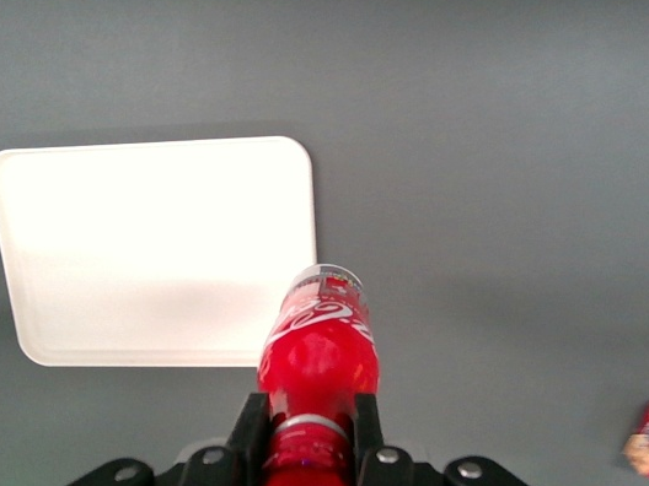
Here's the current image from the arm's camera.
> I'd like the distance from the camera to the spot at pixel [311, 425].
Approximately 14.2 centimetres.
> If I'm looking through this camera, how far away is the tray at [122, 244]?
Estimated at 56.1 centimetres.
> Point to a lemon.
I can't spot any lemon.
